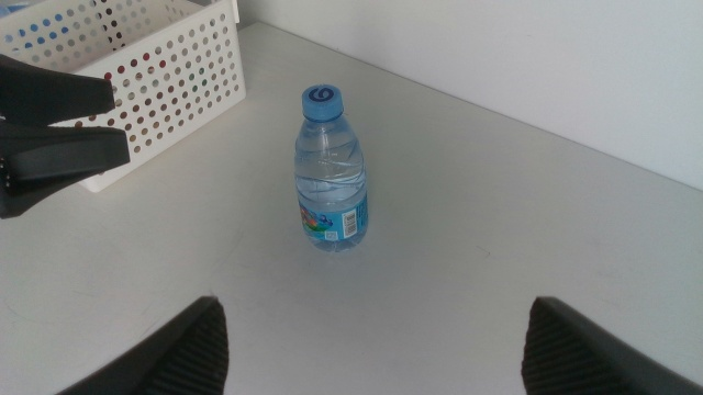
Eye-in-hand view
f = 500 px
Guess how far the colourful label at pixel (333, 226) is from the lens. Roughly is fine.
448 mm
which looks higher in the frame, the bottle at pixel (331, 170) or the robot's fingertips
The bottle at pixel (331, 170)
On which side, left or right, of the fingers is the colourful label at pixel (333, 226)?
Left
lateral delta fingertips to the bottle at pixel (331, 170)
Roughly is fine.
23 mm to the left
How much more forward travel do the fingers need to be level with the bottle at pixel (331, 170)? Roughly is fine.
293 mm
